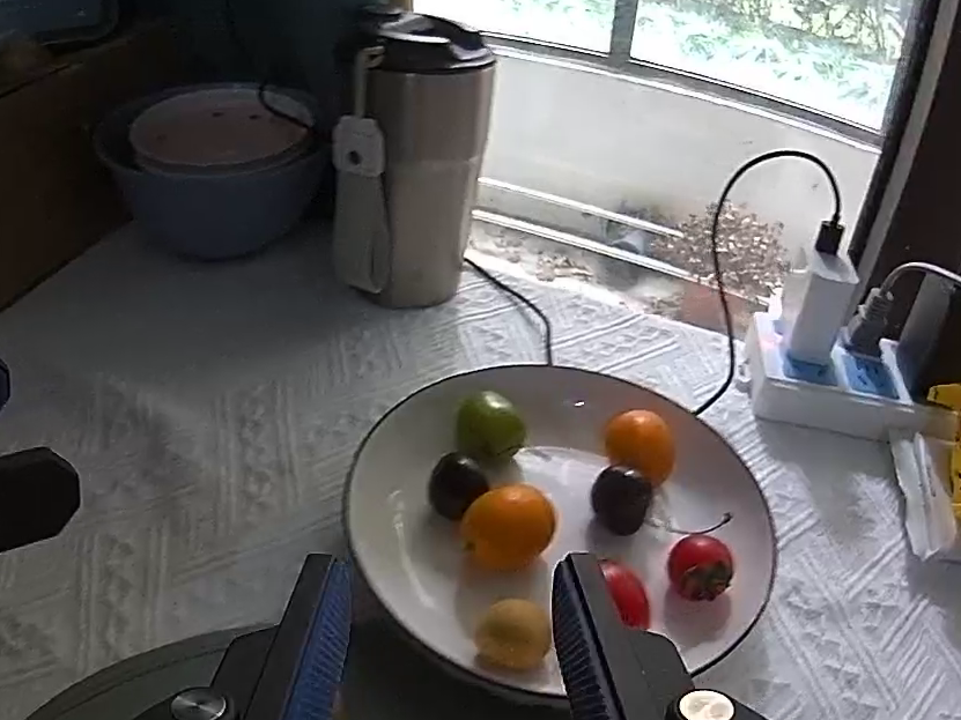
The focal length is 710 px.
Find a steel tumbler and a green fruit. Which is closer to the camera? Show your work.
Steel tumbler: at (414, 175), depth ≈ 36.3 cm
Green fruit: at (489, 423), depth ≈ 31.3 cm
Comparison: 31.3 < 36.3
Closer to the camera: green fruit
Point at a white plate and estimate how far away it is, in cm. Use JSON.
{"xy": [744, 556], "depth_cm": 27.0}
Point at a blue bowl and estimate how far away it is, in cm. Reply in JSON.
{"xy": [212, 186], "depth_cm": 38.4}
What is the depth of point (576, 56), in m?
1.76
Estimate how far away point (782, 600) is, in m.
0.28
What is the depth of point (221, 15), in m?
0.50
